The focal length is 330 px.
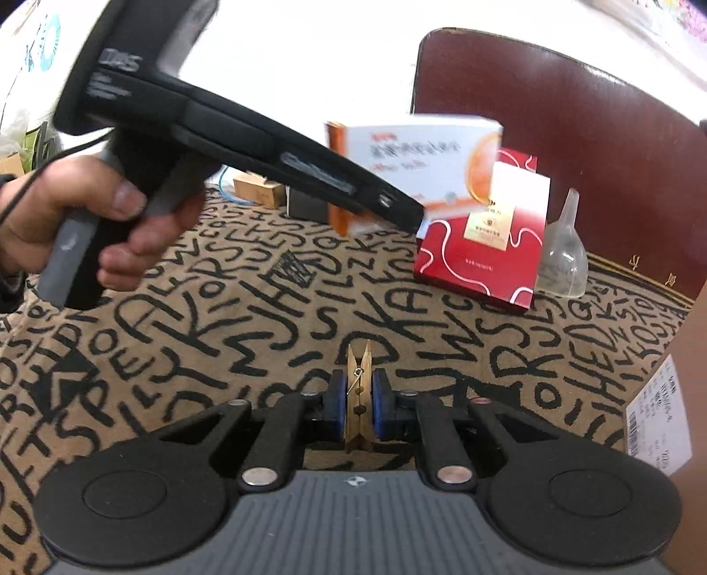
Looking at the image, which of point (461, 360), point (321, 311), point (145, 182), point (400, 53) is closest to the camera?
point (145, 182)

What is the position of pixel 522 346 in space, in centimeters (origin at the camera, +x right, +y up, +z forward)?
(11.2, -3.4, 19.8)

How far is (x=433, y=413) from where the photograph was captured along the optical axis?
80 mm

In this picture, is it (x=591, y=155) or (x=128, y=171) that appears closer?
(x=128, y=171)

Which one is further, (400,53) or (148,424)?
(400,53)

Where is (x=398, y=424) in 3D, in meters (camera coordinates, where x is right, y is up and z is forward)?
(0.012, -0.036, 0.087)

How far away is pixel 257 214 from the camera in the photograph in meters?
0.340

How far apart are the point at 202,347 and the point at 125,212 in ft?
0.331

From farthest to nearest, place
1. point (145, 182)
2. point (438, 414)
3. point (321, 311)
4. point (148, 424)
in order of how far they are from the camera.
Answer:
1. point (321, 311)
2. point (148, 424)
3. point (145, 182)
4. point (438, 414)

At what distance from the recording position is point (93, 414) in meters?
0.125

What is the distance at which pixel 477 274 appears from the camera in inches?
9.10

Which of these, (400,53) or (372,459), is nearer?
(372,459)

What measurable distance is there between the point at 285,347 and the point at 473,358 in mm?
114

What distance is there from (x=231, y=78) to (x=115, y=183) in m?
0.378

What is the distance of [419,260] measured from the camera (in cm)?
24.2

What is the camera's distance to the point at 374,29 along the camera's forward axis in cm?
27.7

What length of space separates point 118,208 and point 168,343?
104 mm

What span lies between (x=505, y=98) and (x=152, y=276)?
0.368 meters

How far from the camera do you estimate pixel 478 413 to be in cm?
7.6

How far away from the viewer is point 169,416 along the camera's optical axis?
13.7 centimetres

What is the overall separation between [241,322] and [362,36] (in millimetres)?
333

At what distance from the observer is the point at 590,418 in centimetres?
14.9

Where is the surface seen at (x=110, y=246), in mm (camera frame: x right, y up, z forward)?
(-107, 22, 111)
